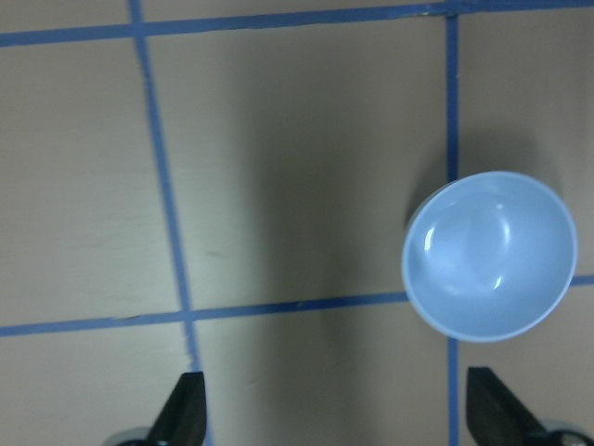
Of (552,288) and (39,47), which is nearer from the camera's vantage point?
(39,47)

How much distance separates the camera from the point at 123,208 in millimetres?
354

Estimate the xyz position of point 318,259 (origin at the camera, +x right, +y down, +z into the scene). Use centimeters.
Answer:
(1.2, 3.3, 37.1)

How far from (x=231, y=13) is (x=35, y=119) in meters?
0.17

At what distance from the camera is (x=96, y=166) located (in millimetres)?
344

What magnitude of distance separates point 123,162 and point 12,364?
0.21 meters

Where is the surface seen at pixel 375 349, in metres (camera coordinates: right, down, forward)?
(0.064, 0.116, 0.395)

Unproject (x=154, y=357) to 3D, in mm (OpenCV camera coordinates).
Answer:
(-135, 122, 390)

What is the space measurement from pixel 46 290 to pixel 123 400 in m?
0.12

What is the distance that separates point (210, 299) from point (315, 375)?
12.0 centimetres

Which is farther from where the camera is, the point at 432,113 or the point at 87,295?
the point at 87,295

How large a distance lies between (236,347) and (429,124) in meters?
0.25

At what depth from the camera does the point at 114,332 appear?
38.2cm

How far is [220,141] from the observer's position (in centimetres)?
34.3

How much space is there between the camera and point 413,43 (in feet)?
1.07

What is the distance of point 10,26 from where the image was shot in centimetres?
31.7

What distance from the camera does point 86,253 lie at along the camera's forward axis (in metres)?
0.36

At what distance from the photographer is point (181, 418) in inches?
4.43

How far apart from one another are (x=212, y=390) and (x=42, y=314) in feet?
0.54

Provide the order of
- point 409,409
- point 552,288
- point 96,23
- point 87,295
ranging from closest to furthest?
1. point 96,23
2. point 552,288
3. point 87,295
4. point 409,409

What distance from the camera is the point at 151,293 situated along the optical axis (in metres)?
0.37

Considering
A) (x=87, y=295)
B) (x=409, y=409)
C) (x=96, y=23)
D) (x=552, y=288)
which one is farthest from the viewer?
(x=409, y=409)

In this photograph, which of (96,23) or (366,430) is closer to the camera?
(96,23)
